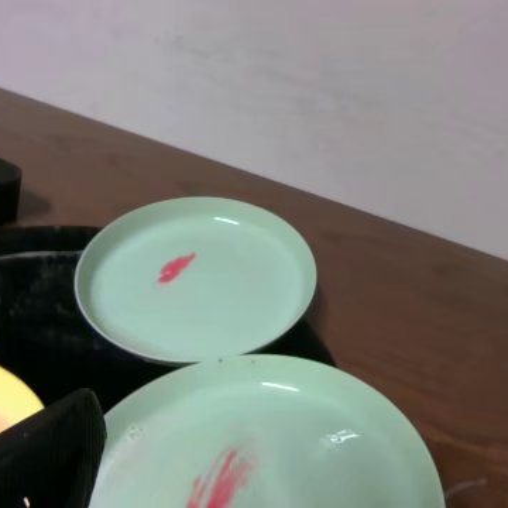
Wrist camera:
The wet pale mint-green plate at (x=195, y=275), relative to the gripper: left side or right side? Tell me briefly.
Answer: Should be left.
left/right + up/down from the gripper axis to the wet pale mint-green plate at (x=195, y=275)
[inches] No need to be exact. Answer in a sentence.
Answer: The alignment correction needed for the wet pale mint-green plate at (x=195, y=275) in gripper coordinates is 4 inches left and 4 inches down.
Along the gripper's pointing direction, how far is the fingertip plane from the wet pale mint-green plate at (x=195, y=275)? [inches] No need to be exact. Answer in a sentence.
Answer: The wet pale mint-green plate at (x=195, y=275) is 11 inches ahead.
